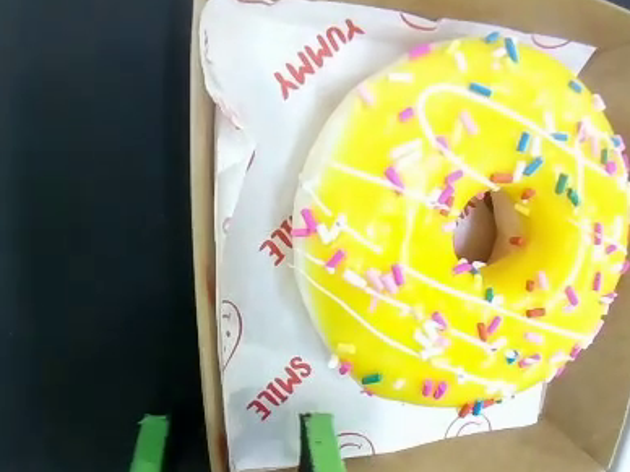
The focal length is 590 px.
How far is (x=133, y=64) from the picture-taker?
134mm

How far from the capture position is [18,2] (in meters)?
0.122

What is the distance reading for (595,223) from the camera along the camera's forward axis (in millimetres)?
131

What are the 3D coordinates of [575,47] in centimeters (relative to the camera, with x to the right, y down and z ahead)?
(7.7, -5.6, 15.6)

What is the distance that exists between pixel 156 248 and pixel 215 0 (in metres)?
0.063

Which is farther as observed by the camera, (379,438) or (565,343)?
(379,438)

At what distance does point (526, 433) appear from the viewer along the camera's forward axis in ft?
0.601

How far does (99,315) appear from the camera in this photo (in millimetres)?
143

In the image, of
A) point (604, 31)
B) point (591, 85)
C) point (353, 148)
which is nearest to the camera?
point (353, 148)

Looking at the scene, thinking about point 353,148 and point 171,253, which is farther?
point 171,253

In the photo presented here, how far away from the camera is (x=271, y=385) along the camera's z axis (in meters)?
0.159

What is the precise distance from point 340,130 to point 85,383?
9.4 centimetres

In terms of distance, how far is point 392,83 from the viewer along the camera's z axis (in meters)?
0.121

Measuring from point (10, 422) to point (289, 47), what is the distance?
12.4 cm

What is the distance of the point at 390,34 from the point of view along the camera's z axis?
138 millimetres

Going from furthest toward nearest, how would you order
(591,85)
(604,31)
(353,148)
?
(591,85) → (604,31) → (353,148)

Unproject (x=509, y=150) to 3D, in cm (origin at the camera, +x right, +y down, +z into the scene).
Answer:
(4.3, -1.9, 12.4)

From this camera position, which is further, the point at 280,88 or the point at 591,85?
the point at 591,85

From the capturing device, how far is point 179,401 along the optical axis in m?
0.155

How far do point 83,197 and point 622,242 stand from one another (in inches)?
5.38

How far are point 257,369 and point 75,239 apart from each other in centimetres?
5.9

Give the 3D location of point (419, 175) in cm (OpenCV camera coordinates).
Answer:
(2.2, -1.2, 11.9)

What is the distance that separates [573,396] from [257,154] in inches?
5.19
